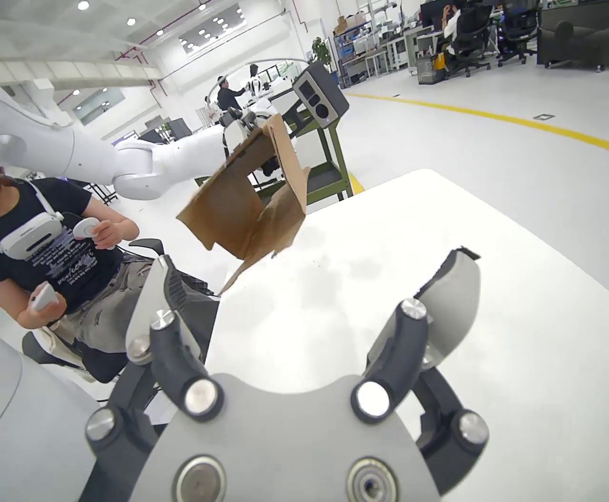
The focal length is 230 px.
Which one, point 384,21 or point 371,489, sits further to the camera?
point 384,21

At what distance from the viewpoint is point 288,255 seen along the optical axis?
560mm

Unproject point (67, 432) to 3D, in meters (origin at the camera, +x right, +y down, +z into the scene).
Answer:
(-0.334, 0.280, 0.305)

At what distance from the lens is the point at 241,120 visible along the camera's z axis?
0.833ft

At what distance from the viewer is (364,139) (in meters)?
2.627

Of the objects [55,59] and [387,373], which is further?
[55,59]

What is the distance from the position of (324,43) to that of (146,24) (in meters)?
3.958

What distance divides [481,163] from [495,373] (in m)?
1.770

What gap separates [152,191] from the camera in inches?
18.81

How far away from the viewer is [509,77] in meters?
2.393

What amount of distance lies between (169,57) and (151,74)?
1.933ft

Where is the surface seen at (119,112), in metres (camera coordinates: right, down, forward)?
(-3.928, -2.990, 4.975)

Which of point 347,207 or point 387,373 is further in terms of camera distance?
point 347,207

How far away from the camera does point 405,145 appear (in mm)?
2094

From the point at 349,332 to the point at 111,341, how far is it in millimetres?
772

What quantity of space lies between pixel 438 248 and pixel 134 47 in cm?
736.3

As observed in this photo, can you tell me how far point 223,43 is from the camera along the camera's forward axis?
4935 millimetres

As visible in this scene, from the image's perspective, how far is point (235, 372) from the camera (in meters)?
0.382

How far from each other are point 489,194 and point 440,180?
42.35 inches

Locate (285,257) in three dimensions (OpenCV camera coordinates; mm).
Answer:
(-21, 34, 557)

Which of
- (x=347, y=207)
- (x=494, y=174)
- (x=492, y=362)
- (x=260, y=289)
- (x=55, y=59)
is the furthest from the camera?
(x=55, y=59)

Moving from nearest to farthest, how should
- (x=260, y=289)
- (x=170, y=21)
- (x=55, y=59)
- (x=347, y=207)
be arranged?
1. (x=260, y=289)
2. (x=347, y=207)
3. (x=55, y=59)
4. (x=170, y=21)

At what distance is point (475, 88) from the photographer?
251.4 cm
